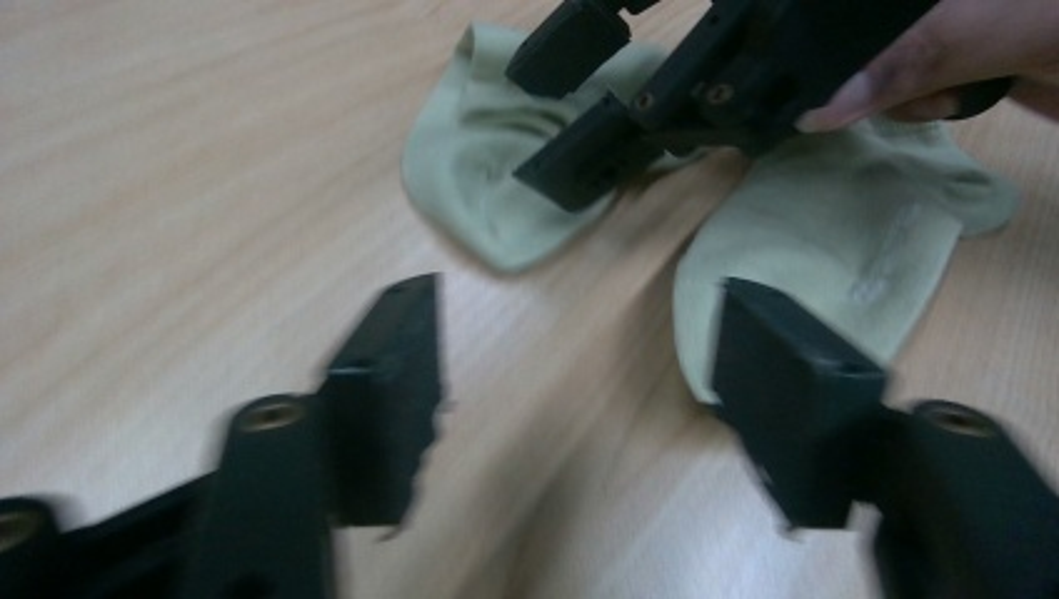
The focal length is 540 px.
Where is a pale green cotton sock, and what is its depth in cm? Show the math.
Position in the image: (850, 208)
Endpoints: (737, 193), (905, 335)
Size in pixels = √((905 − 737)² + (335 − 193)²) = 220 px
Real size ≈ 7.3 cm
Distance from the camera = focal length × real size / size in pixels = 540 × 7.3 / 220 = 17.9 cm
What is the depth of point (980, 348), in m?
0.176
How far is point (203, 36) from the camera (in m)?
0.213
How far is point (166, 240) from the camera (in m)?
0.158
